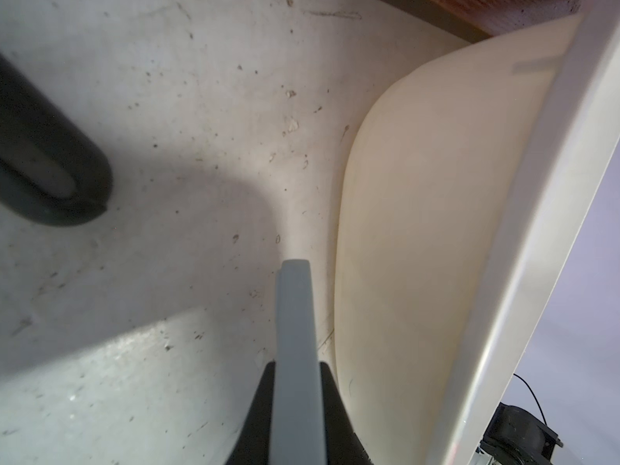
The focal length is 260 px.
Depth reading at the spot at pixel x=84, y=111?
Options: 6.3 centimetres | 3.2 centimetres
6.3 centimetres
Quick one: depth of the spot at pixel x=307, y=234?
Options: 7.9 centimetres | 20.6 centimetres | 12.7 centimetres | 4.8 centimetres
12.7 centimetres
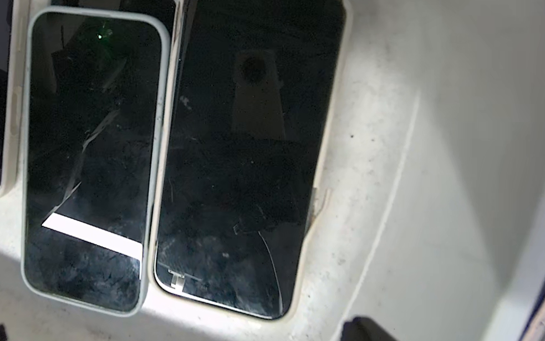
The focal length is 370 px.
Depth reading at the spot at pixel x=70, y=164?
Options: 4.4 centimetres | 7.1 centimetres | 11.4 centimetres | 18.4 centimetres
18.4 centimetres
Quick one: depth of the spot at pixel x=184, y=294?
Options: 20.0 centimetres | 6.4 centimetres | 11.3 centimetres
20.0 centimetres
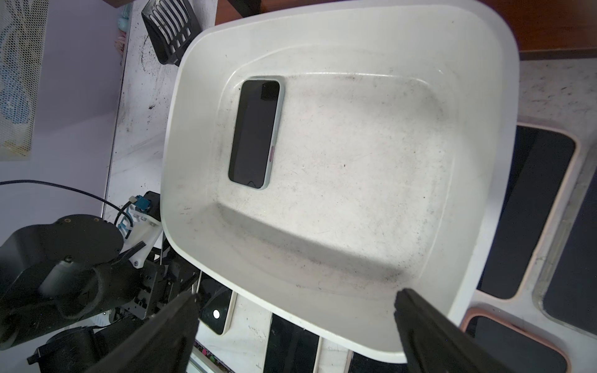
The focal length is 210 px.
Depth reading at the spot at pixel x=341, y=338?
Options: 18.6 centimetres | 64.1 centimetres | 118.8 centimetres | 34.5 centimetres
18.6 centimetres
Quick one: depth of the spot at pixel x=147, y=122?
Options: 45.7 centimetres | 27.8 centimetres
45.7 centimetres
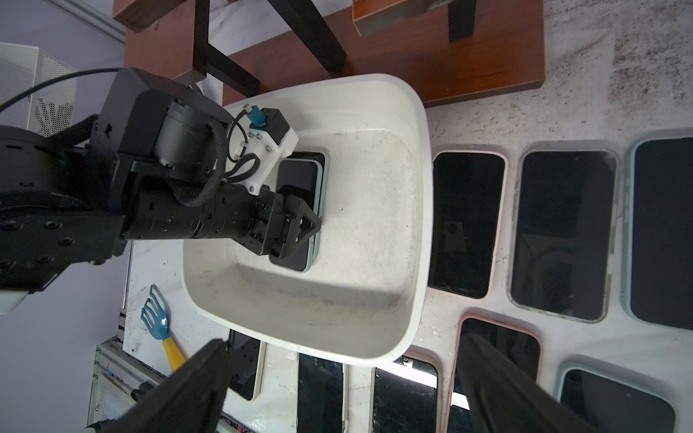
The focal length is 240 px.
Depth reading at the spot at pixel x=478, y=200?
Options: 26.7 centimetres | 12.5 centimetres
26.7 centimetres
Quick one: depth of the spot at pixel x=258, y=134?
Options: 43.2 centimetres | 27.3 centimetres
27.3 centimetres
